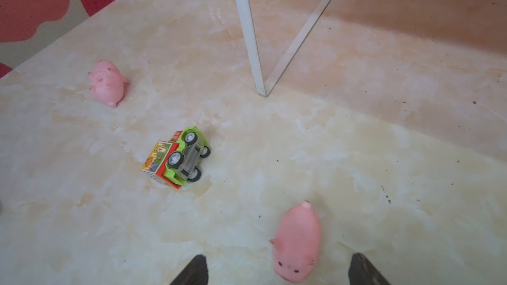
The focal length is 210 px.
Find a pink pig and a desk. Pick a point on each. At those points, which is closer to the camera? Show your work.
Pink pig: at (294, 241), depth: about 14.7 cm
Desk: at (399, 160), depth: about 18.8 cm
Comparison: 14.7 < 18.8
Answer: pink pig
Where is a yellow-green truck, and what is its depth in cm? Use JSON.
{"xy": [180, 160], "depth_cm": 17.6}
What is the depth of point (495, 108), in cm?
20.1
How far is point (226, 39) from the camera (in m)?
0.29
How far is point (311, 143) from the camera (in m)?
0.20
